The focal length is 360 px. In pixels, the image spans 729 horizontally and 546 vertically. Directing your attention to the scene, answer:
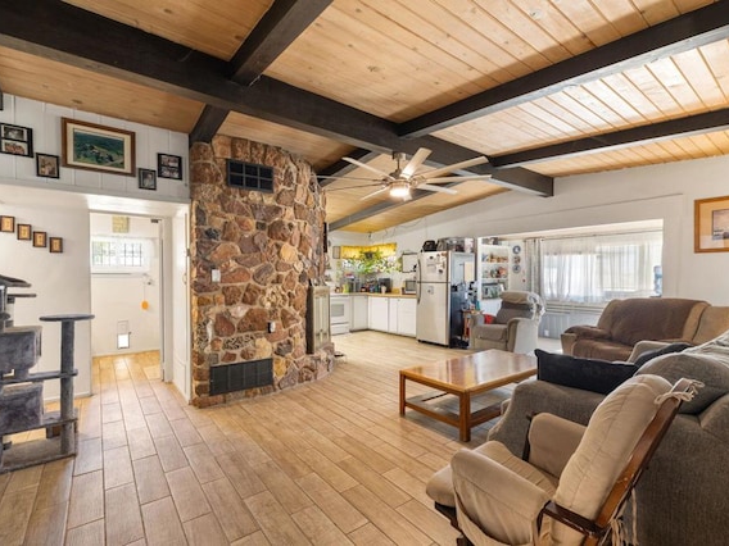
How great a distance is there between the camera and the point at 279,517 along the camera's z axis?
6.36 feet

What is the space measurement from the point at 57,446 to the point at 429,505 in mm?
2747

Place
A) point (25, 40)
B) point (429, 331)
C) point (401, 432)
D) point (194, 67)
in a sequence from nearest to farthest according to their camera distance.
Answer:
1. point (25, 40)
2. point (194, 67)
3. point (401, 432)
4. point (429, 331)

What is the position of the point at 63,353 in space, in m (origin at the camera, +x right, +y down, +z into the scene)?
(-2.24, 0.60, 2.64)

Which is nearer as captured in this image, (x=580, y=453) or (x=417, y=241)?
(x=580, y=453)

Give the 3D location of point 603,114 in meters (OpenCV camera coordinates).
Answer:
(2.13, -1.41, 3.16)

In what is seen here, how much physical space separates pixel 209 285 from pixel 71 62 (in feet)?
6.72

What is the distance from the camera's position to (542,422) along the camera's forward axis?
1.69 metres

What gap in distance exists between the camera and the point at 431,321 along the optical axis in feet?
21.3

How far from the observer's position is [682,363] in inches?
61.2

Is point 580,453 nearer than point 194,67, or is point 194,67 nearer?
point 580,453

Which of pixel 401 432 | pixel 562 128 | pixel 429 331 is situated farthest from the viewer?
pixel 429 331

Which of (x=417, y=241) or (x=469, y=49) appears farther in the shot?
(x=417, y=241)

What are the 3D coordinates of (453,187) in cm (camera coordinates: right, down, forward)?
(141, -135, 561)

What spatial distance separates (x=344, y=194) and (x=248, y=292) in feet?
8.76

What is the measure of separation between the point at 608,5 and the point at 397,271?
651 cm

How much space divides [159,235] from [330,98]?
9.56 ft

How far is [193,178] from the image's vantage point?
3.50 metres

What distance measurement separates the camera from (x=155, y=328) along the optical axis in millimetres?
5820

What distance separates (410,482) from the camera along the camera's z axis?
2.24 metres

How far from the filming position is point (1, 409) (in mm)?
2380

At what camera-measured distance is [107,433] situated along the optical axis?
9.62 feet

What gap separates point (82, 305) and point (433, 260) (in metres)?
5.08
